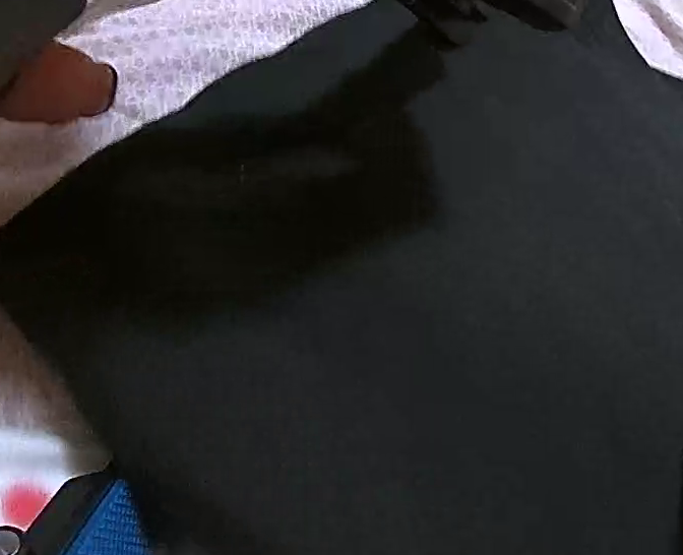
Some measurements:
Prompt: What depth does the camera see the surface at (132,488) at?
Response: From the viewpoint of this photo, the surface at (132,488) is 96 millimetres away.

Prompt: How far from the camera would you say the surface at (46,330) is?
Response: The surface at (46,330) appears at a camera distance of 107 millimetres.

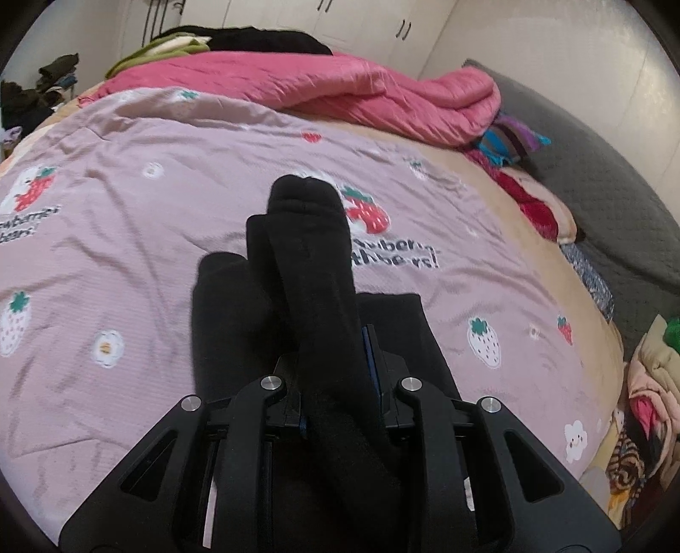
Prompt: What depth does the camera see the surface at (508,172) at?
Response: From the viewpoint of this photo, the surface at (508,172) is 961 millimetres away.

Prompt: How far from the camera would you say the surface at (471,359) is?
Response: The surface at (471,359) appears at a camera distance of 282 millimetres.

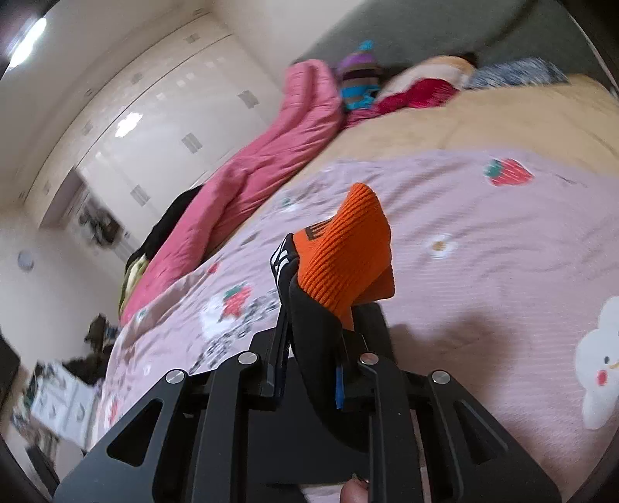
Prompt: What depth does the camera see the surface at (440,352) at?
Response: From the viewpoint of this photo, the surface at (440,352) is 154 millimetres away.

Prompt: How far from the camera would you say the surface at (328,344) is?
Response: The surface at (328,344) appears at a camera distance of 77 millimetres.

